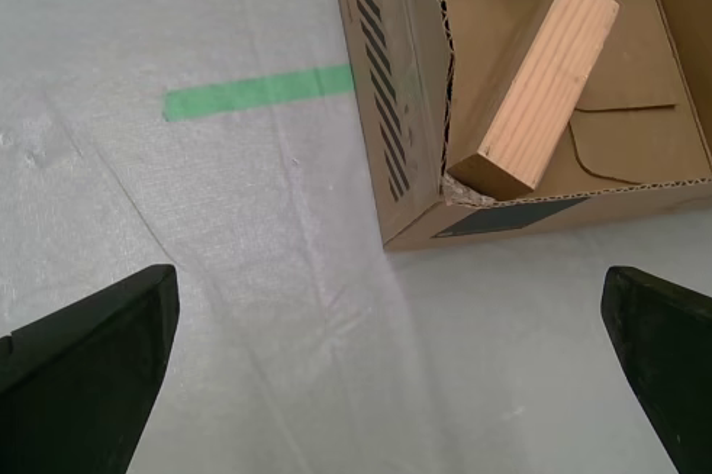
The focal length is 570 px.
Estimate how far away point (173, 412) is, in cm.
28.2
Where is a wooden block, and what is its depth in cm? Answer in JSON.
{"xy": [548, 64], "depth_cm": 29.5}
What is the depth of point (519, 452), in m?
0.30
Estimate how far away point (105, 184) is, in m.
0.31
